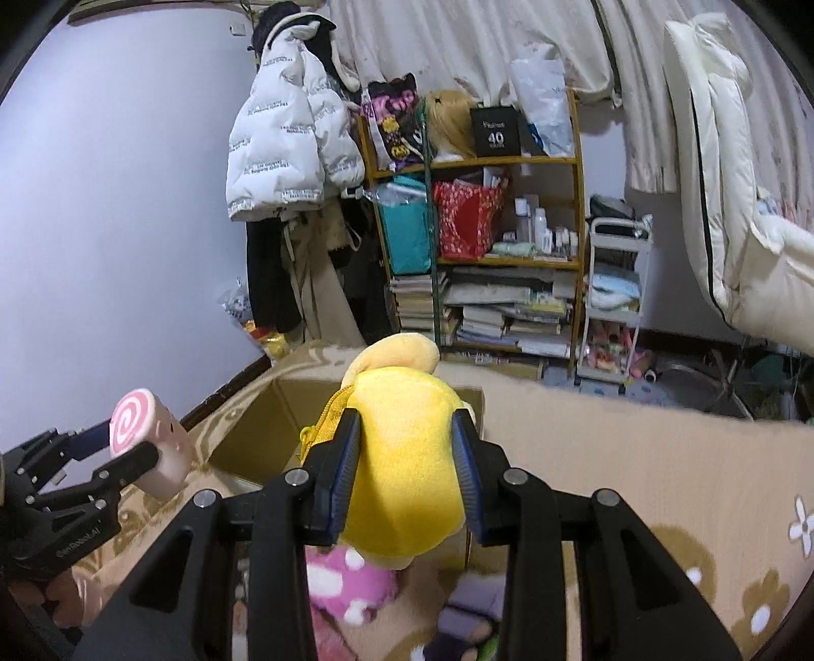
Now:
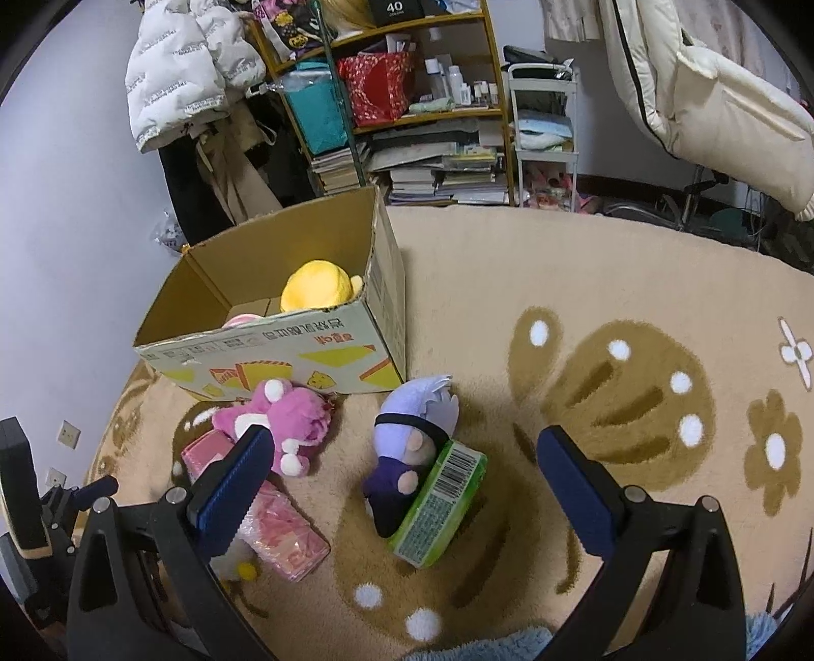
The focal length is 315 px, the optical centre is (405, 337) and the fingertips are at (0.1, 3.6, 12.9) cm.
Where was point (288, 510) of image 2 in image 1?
[339, 647]
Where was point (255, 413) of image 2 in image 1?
[330, 569]
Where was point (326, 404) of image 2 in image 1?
[397, 577]
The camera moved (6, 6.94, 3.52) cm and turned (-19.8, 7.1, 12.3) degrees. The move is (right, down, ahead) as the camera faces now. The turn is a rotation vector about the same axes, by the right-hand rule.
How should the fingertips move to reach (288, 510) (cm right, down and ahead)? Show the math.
In image 1: (339, 647)
Lens distortion: too large to triangulate
Depth by eye ≈ 20.2 cm
Right of the camera ≈ -9.0 cm
Down from the camera ≈ 13.2 cm
Offset = (right, down, depth) − fingertips = (-9.0, 13.2, 20.2) − (0.1, 3.6, 12.9) = (-9.1, 9.6, 7.3) cm
If I closed now, would that point be between the fingertips? no
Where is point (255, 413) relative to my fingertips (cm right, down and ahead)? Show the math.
In image 1: (330, 569)
Lens distortion: too large to triangulate
Depth by eye ≈ 22.4 cm
Right of the camera ≈ -11.9 cm
Down from the camera ≈ 6.0 cm
Offset = (right, down, depth) − fingertips = (-11.9, 6.0, 22.4) − (0.1, 3.6, 12.9) = (-12.0, 2.4, 9.5) cm
If I closed now, would that point be between the fingertips? no
